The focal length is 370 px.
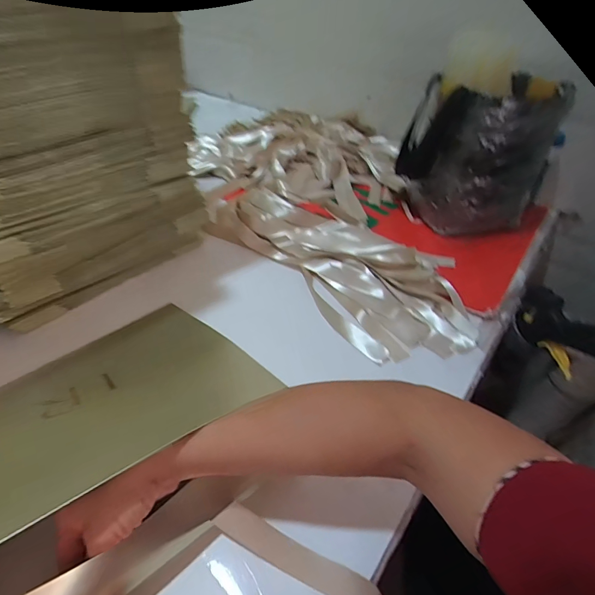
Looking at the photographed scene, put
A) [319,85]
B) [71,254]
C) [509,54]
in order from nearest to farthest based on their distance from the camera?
[71,254]
[509,54]
[319,85]

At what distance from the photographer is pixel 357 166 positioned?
869 millimetres

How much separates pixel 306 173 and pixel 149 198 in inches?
15.26

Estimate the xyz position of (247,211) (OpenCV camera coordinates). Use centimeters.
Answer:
(-9.5, -16.3, 69.4)

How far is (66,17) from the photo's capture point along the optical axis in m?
0.354

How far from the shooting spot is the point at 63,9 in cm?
34.7

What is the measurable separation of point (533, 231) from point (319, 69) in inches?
29.86

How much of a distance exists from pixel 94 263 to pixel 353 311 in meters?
0.377

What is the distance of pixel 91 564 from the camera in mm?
291

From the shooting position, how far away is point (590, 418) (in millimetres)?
701

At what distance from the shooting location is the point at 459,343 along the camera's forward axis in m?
0.503

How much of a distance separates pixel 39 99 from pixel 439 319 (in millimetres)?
550

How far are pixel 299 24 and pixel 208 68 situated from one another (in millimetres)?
338

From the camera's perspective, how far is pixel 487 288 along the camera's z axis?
62.6 cm

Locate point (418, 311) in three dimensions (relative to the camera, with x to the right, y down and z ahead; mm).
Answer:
(178, 21, 539)

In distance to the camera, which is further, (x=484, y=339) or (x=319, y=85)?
(x=319, y=85)

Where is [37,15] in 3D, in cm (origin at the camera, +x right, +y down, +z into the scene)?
(-24.1, -26.2, 34.1)

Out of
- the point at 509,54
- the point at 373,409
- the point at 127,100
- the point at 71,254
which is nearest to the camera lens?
the point at 373,409

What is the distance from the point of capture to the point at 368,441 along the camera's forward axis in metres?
0.259

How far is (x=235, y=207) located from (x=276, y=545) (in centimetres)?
54.3

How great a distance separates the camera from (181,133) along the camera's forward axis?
20.04 inches

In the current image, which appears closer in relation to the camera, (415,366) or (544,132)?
(415,366)
